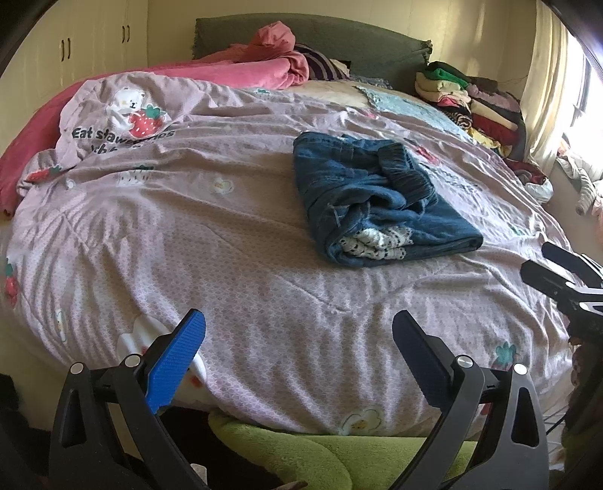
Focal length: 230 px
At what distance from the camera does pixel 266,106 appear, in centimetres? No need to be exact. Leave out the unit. 42
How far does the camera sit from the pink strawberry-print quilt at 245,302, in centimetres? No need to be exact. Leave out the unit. 16
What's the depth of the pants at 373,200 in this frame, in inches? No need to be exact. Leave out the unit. 6
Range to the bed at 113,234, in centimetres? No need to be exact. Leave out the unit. 17
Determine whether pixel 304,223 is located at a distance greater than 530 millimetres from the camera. No.
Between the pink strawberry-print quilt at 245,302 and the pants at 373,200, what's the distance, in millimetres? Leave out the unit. 121
